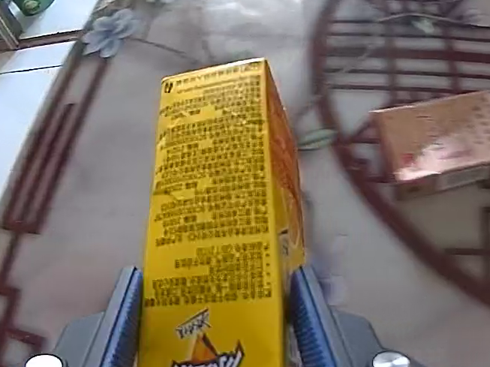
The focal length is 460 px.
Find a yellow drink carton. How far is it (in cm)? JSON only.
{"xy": [218, 277], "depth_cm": 10.8}
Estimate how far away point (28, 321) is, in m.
0.284
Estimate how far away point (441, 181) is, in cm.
25.7
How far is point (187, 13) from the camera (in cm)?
41.8
